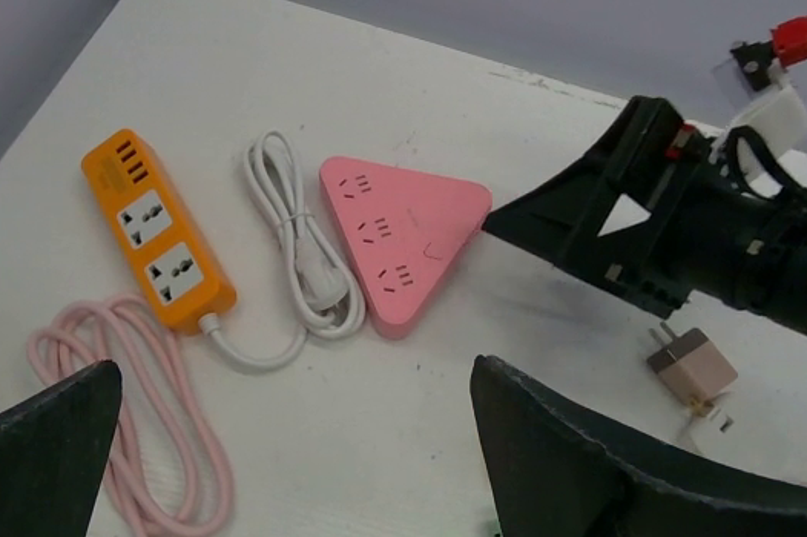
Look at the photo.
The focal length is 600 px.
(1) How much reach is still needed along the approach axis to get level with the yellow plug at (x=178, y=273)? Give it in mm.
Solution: about 184 mm
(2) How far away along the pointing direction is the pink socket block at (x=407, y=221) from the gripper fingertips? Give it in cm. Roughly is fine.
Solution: about 24 cm
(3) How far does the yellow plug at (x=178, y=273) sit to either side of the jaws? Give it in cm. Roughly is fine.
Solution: 9 cm left
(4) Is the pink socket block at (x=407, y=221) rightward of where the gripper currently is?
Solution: yes
